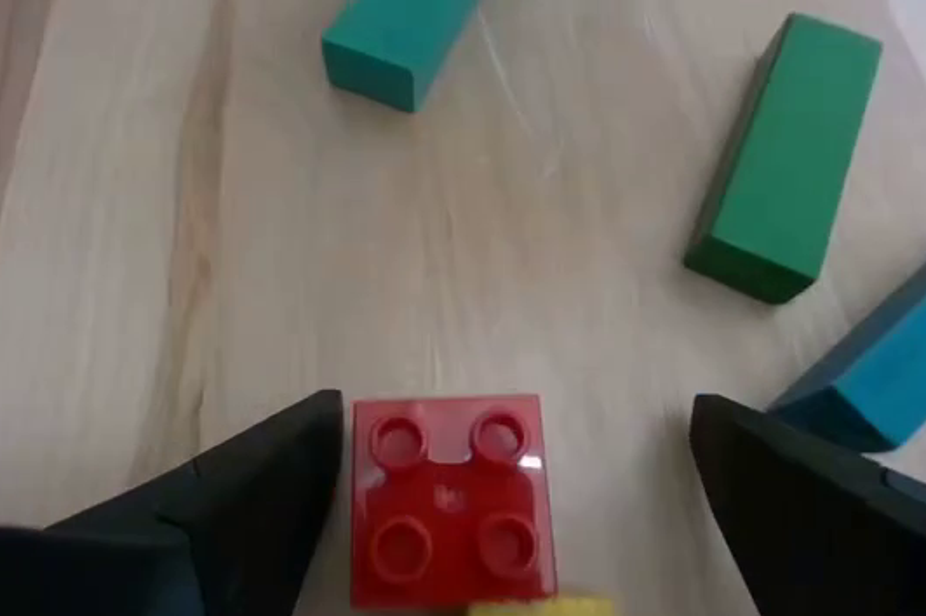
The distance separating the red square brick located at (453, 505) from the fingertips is 3 centimeters.
